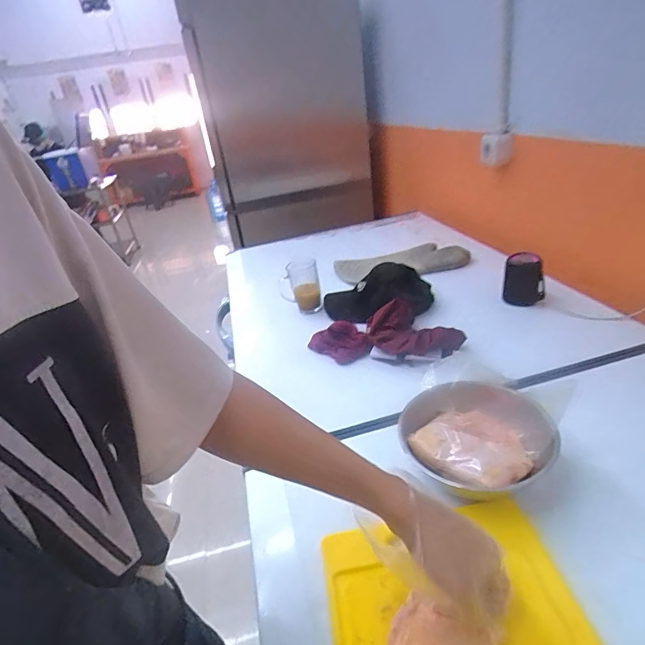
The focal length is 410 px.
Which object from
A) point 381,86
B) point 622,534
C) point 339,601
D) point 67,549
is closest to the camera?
point 67,549

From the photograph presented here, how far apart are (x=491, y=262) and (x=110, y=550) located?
1.173 m

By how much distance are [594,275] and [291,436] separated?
57.18 inches

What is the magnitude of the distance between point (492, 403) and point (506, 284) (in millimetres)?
504

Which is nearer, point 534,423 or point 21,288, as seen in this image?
point 21,288

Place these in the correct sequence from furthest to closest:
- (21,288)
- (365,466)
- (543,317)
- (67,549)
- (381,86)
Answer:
(381,86)
(543,317)
(365,466)
(67,549)
(21,288)

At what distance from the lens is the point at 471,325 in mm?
1012

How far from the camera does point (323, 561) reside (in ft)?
1.602

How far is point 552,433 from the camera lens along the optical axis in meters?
0.528

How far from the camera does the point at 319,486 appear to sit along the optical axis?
1.320 ft

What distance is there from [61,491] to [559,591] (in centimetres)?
45.7

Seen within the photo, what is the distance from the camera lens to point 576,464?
571mm

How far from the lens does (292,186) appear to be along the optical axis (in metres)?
2.441

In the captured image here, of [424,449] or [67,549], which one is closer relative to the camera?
[67,549]

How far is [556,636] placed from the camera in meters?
0.383

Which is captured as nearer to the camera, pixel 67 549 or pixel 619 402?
pixel 67 549

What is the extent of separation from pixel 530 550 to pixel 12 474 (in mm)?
474

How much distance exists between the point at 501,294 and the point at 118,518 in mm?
953

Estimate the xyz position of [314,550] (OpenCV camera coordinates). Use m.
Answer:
(-0.010, 0.281, 0.510)

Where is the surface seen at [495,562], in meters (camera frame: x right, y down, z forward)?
(0.161, 0.225, 0.386)

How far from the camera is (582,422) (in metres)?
0.637

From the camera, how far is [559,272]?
1.492 meters

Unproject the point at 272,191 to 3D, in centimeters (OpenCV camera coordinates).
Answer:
(-29.6, -78.2, 246.8)
